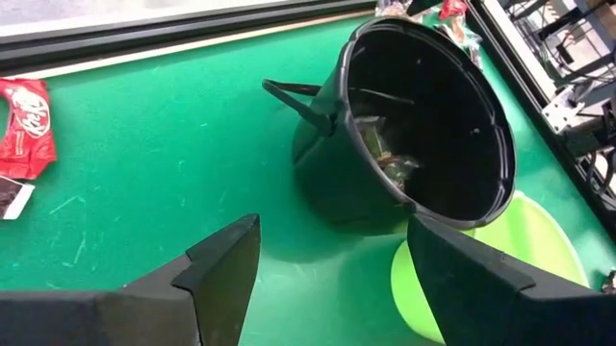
Input: Between the red bar near <27, 114> and point <374, 225>, how far is it? Measure in metres. Answer in a sentence.
Output: The segment joining point <374, 225> and the red bar near <27, 114> has a length of 0.269 m.
Input: I'm checking: the red bar near <27, 114> further than 0.1 m from the camera?
Output: Yep.
Input: Depth to point <398, 213>, please. Measure in metres. Answer in a sentence.
Output: Measured from the camera, point <398, 213> is 0.203 m away.
Input: Depth of point <300, 106> from the viewer? Measure in metres. Answer in a sentence.
Output: Point <300, 106> sits 0.236 m from the camera.
Input: Along the viewing direction, how far away is point <92, 34>? Measure in metres. Answer in a sentence.
Output: Judging by eye, point <92, 34> is 0.270 m from the camera.
Input: Note to self: check how much farther point <444, 86> is from the camera than point <13, 107>. Measure in metres. Answer in a sentence.
Output: How much farther point <444, 86> is than point <13, 107> from the camera: 0.084 m.
Input: distance from camera to point <438, 117>? Measure in metres. Answer in a sentence.
Output: The estimated depth of point <438, 117> from the camera is 0.322 m.
Input: So how far away from us is point <374, 225> in this picture? Measure in metres. Answer in a sentence.
Output: The range from the camera to point <374, 225> is 0.245 m.
